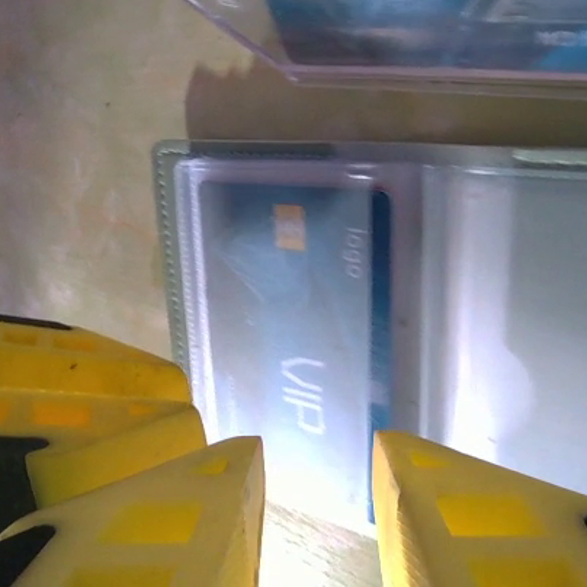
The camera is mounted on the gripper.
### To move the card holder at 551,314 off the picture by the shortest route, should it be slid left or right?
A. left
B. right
B. right

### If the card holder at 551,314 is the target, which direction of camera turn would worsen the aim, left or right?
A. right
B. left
B. left

